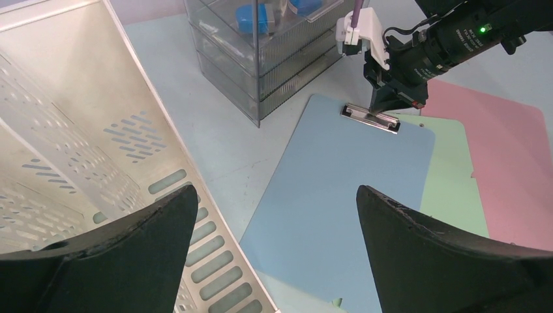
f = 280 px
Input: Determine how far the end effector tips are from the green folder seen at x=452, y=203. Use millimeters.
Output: 374
